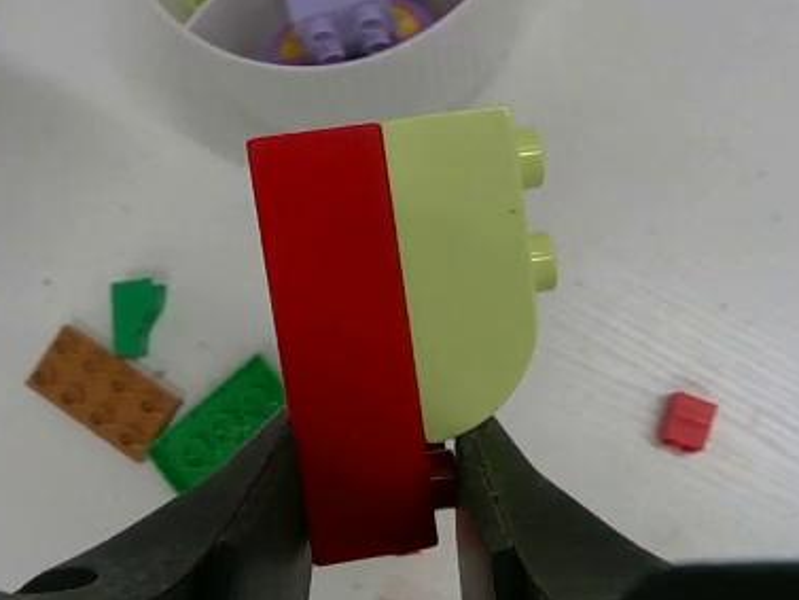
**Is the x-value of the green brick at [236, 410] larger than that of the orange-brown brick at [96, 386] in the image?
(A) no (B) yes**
(B)

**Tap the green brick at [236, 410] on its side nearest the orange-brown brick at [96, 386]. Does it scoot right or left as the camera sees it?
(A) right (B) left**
(A)

